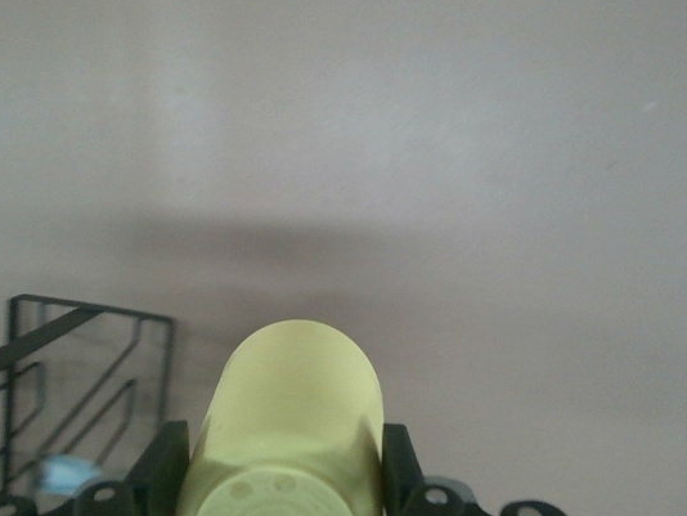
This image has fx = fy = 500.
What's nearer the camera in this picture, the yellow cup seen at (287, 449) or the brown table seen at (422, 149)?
the yellow cup
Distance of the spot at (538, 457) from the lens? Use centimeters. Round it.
~42 cm
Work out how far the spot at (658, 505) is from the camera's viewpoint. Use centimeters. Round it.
~43 cm
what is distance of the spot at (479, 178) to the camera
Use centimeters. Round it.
~38 cm
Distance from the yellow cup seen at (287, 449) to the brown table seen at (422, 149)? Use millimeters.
~293 mm
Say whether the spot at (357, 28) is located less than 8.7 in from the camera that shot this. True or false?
false
